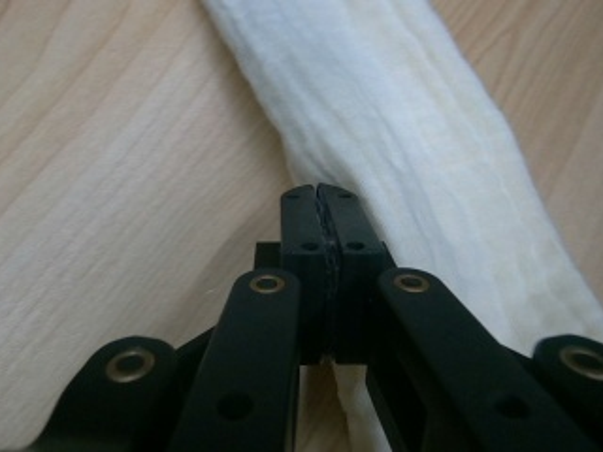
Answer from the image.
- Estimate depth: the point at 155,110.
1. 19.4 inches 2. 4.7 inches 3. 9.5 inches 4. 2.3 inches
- 2
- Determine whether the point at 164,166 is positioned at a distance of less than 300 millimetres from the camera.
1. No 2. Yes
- 2
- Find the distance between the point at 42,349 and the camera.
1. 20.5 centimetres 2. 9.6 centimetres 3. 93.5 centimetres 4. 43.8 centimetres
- 2
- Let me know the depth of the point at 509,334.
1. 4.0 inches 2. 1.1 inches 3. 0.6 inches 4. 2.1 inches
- 1
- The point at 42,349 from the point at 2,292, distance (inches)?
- 0.7 inches
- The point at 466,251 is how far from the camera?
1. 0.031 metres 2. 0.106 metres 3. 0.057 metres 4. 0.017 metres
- 2
